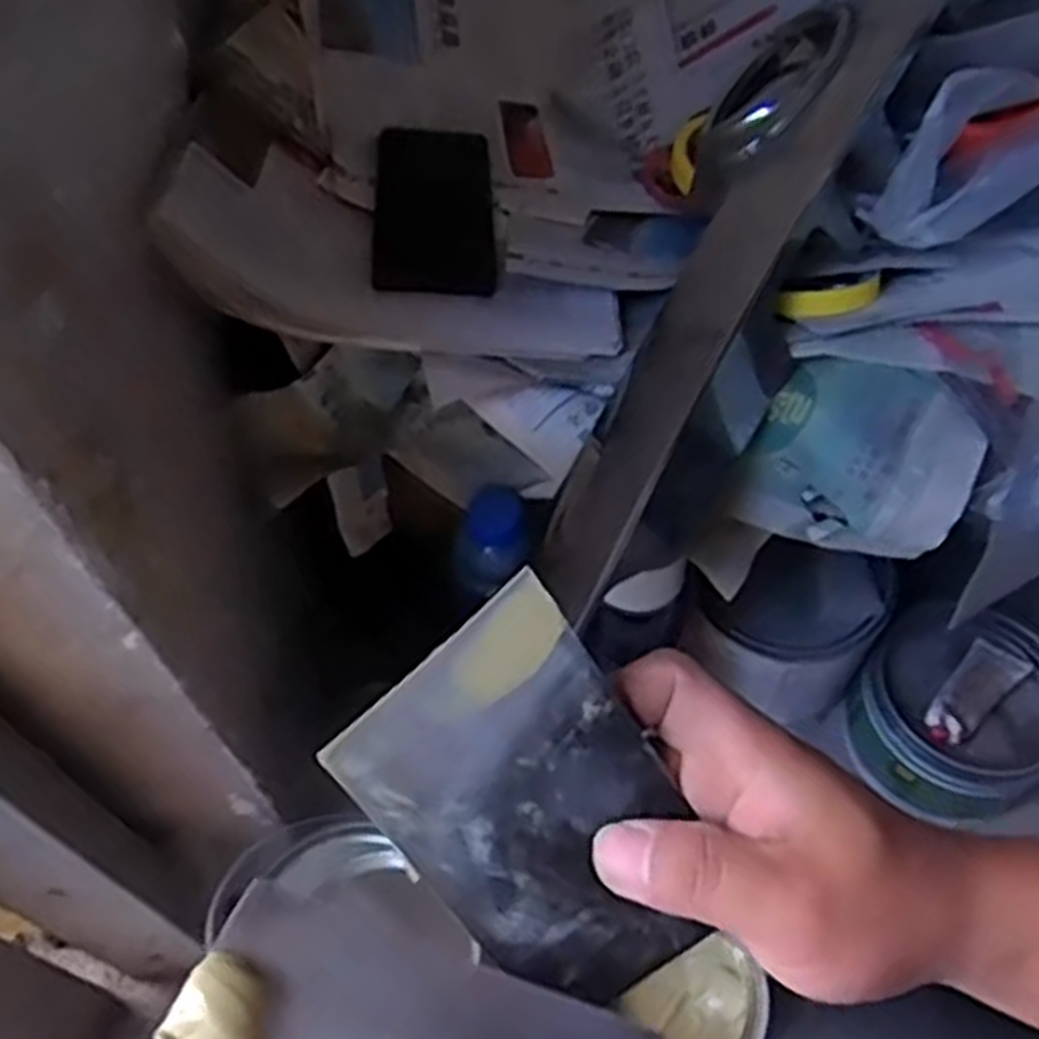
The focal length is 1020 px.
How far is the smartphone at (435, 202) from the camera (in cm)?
66.3
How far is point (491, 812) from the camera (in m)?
0.290
